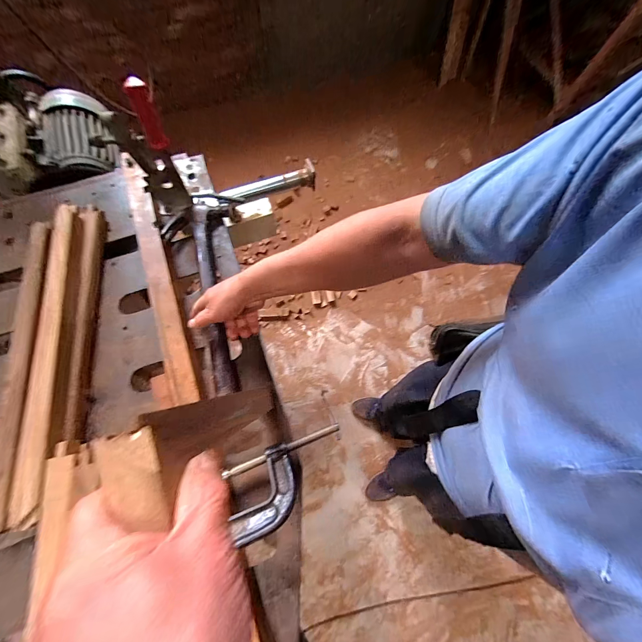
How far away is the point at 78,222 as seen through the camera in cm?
54.2

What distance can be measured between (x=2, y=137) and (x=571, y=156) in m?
1.084

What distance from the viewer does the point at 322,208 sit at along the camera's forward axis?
1.630 m

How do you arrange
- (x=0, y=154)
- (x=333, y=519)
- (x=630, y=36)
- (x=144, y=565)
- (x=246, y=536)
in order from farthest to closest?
(x=630, y=36) > (x=333, y=519) > (x=0, y=154) > (x=246, y=536) > (x=144, y=565)

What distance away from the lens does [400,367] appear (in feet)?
4.393

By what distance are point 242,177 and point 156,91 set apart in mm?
657

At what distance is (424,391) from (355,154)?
5.509ft

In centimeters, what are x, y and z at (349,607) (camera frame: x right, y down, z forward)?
(10.2, 102.4, 103.3)

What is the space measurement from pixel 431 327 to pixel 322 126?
1.315 meters

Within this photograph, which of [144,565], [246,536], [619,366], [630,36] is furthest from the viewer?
[630,36]

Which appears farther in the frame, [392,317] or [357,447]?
[392,317]

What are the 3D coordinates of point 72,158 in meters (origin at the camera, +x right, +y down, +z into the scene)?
(-0.614, -0.402, 0.714)

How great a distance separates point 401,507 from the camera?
45.03 inches

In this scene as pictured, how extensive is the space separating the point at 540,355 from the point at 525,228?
10.2cm

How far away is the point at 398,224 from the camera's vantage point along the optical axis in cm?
32.3

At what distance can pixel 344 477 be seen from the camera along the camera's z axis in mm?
1178

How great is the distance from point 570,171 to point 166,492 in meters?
0.310

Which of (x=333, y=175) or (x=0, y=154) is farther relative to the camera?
(x=333, y=175)

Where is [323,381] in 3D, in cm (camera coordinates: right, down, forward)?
(1.2, 27.6, 131.4)

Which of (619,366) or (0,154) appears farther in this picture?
(0,154)

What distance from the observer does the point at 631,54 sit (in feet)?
4.919

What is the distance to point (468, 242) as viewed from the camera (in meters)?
0.267

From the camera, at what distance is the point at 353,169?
1.728m
